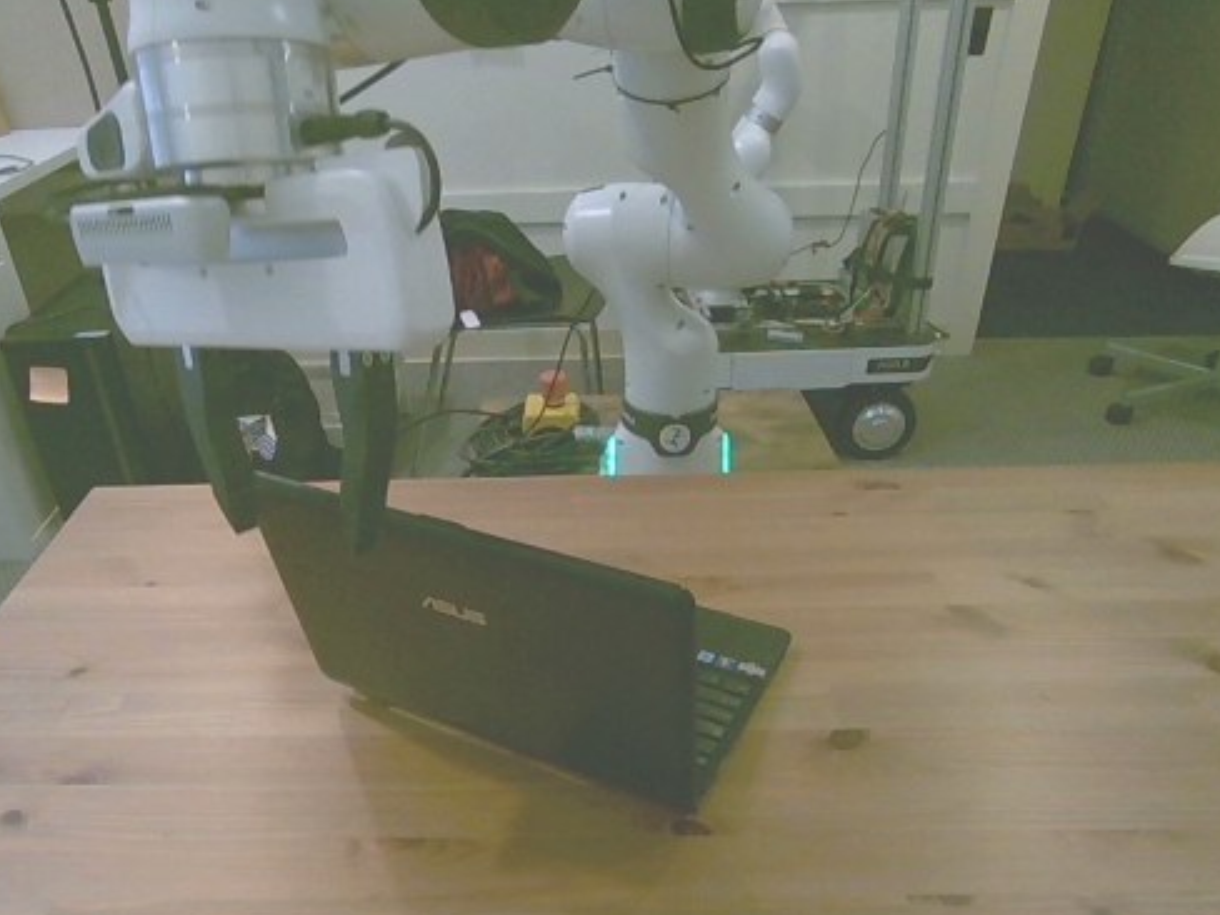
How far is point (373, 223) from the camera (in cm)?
38.8
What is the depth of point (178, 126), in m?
0.397
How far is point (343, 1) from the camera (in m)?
0.444
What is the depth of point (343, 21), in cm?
45.3
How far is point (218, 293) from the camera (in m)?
0.451
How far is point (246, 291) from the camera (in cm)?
44.0
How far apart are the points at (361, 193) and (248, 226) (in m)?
0.072
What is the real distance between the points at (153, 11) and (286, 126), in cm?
6.4
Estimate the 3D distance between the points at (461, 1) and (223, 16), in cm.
10.1
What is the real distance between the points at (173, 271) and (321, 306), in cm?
9.7
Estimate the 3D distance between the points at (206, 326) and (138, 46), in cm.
11.9
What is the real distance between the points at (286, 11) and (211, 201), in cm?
8.2
